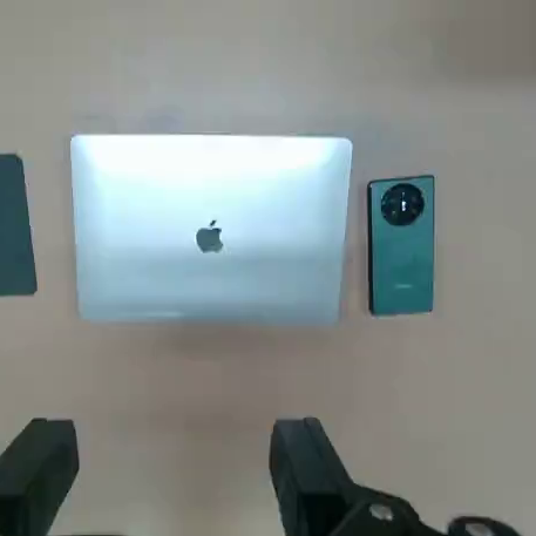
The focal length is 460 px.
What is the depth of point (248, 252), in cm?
52.0
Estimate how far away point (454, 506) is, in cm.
60.3
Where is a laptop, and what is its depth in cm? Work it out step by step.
Position in the image: (201, 228)
Edges: (75, 226), (345, 230)
Apparent span = sqrt((345 - 75)^2 + (230 - 226)^2) = 270 px
True span: about 30.5 cm
Depth = focal length * true span / apparent span = 460 * 30.5 / 270 = 52.0 cm
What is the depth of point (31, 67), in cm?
48.5
